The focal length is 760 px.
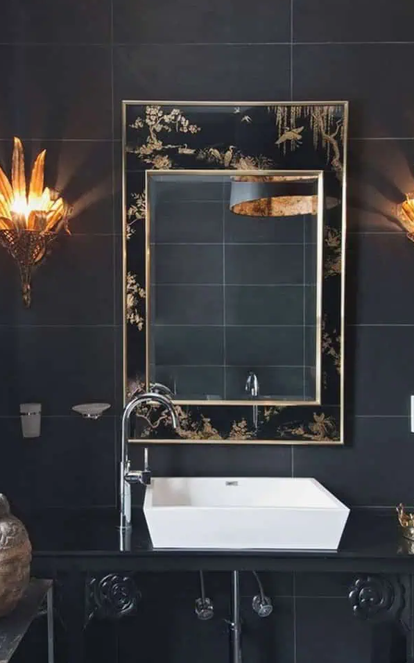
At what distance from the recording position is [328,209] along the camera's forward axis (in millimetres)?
2455

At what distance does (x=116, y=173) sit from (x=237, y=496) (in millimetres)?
1106

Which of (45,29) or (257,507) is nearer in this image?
(257,507)

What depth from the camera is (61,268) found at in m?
2.51

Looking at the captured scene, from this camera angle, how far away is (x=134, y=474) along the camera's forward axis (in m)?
2.17

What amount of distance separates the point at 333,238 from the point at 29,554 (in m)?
1.39

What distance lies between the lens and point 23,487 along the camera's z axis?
2.48m

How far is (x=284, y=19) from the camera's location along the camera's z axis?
2.52 meters

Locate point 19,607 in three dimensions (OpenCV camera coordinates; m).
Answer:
(-0.41, 0.60, 1.62)

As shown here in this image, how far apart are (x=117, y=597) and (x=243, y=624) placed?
2.10ft

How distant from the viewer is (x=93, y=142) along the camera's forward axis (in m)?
2.51

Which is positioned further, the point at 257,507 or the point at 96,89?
the point at 96,89

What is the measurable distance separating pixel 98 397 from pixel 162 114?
928 millimetres

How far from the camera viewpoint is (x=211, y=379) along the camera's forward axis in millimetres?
2459

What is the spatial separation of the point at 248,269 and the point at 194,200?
0.92 ft

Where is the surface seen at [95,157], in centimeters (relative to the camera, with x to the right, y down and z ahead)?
(-36, -56, 251)

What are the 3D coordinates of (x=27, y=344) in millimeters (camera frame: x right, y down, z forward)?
(-581, 43, 2493)

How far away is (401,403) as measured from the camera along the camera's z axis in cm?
246

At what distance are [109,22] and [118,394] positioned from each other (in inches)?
47.2

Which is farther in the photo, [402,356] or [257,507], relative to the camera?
[402,356]

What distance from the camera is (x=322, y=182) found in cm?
246
